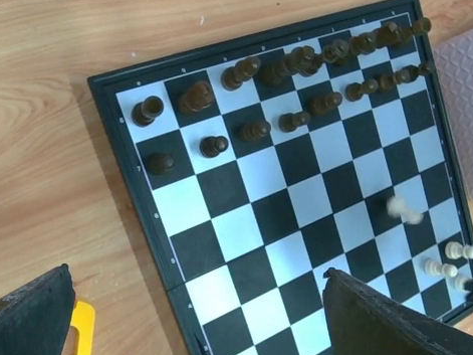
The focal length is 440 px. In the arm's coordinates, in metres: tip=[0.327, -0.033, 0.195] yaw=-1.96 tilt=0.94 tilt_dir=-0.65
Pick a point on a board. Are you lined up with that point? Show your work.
Board: at (261, 215)
Going straight down, the gripper lands at: (115, 248)
Offset right in the image ≈ 0.111 m
Offset up in the image ≈ 0.026 m
Image right, in the arm's axes = (cos(yaw), sin(yaw)) = (cos(-1.96), sin(-1.96)) = (-0.379, -0.925)
Image up, in the arm's axes = (-sin(yaw), cos(yaw)) = (0.925, -0.379)
Move = offset right × image right + offset up × image up = 0.111 × (-0.379, -0.925) + 0.026 × (0.925, -0.379) = (-0.018, -0.113) m
New position = tip + move = (0.327, -0.033) + (-0.018, -0.113) = (0.309, -0.146) m
Length of the move = √((-0.018)² + (-0.113)²) = 0.114 m
Lined up (within 0.02 m)? 0.114 ≥ 0.02, so no
